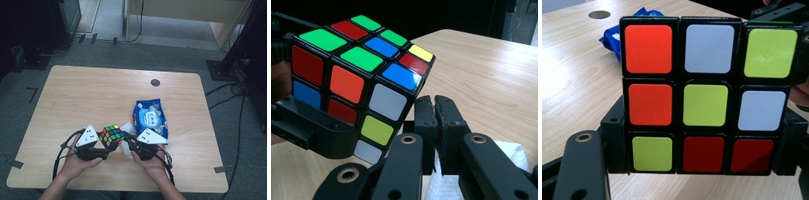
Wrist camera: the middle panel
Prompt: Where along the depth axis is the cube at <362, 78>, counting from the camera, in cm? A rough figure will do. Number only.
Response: 9

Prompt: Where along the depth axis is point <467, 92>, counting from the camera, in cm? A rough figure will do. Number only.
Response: 30

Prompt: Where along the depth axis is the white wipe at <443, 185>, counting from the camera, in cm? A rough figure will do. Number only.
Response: 18

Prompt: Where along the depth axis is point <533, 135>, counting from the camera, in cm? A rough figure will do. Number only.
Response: 21

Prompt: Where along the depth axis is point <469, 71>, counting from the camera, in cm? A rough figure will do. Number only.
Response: 36

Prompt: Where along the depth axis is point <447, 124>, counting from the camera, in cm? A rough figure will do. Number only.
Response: 7

